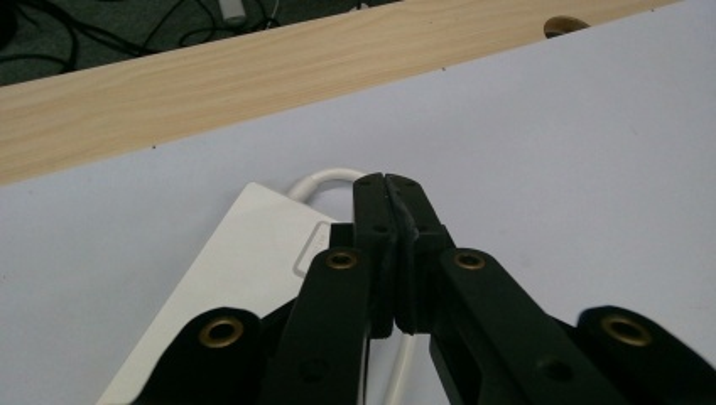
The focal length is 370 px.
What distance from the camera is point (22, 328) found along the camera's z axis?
0.172 meters

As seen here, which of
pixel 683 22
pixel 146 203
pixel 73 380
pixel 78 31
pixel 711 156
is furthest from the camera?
pixel 78 31

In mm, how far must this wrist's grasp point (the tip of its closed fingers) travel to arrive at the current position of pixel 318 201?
104

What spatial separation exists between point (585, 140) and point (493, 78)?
0.075 metres

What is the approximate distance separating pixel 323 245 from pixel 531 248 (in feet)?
0.396

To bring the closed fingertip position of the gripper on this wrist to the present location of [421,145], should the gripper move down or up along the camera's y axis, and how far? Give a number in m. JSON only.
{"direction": "up", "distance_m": 0.042}

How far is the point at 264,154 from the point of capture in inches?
8.74

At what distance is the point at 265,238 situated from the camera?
0.570 feet

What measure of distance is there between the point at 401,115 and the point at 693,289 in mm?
195

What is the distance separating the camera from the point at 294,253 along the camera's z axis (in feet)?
0.562

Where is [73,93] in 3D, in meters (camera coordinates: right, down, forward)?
(-0.199, -0.076, 0.255)

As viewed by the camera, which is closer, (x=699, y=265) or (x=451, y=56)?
(x=699, y=265)

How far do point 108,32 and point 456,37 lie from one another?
4.112 feet

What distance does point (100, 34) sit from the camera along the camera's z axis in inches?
44.46

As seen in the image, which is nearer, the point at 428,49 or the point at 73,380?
the point at 73,380

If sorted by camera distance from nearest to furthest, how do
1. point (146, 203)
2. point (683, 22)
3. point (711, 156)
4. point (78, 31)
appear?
point (146, 203)
point (711, 156)
point (683, 22)
point (78, 31)

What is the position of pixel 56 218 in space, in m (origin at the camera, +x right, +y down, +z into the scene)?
(-0.161, 0.009, 0.195)

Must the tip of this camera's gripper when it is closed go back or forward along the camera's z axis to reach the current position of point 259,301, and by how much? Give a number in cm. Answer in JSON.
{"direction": "forward", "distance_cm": 4.9}

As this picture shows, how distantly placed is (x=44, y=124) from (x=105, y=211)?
102 millimetres

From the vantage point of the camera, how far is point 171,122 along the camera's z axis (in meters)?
0.252

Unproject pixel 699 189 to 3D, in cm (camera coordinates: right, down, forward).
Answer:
(22.1, -0.8, 23.3)

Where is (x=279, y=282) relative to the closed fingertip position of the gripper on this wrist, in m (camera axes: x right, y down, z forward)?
(-0.045, 0.030, 0.053)

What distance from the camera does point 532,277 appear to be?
7.88 inches

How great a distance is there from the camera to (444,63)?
0.297 m

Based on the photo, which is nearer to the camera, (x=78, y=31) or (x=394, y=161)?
(x=394, y=161)

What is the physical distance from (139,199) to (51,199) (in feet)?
0.153

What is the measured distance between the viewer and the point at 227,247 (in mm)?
171
